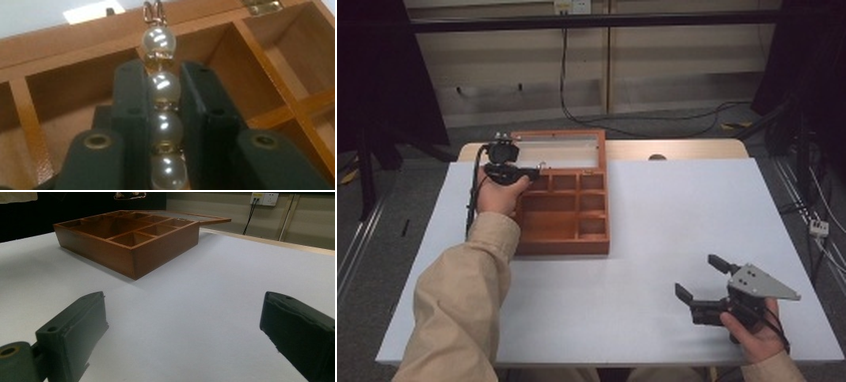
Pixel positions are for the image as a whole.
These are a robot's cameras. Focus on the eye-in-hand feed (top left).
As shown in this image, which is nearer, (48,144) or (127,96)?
(127,96)

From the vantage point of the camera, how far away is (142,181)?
0.080 meters

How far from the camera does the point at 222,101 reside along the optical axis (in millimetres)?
83

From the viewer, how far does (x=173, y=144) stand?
0.091 meters

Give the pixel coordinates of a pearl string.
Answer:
(158, 107)

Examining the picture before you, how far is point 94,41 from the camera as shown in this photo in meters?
0.170

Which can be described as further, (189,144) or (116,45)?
(116,45)

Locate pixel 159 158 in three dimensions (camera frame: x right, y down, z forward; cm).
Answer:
(-0.2, 1.6, 9.0)

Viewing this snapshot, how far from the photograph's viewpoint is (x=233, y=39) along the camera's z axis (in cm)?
20.1

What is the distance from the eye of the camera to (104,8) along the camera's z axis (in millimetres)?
238

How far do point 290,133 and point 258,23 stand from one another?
7.2cm

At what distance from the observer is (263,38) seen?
24.1 centimetres

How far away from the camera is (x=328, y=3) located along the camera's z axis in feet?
0.986

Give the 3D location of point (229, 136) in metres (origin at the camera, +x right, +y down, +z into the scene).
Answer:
(0.013, 0.009, 0.078)

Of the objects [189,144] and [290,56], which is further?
[290,56]

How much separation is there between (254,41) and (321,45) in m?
0.060

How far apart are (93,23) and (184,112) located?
0.105m
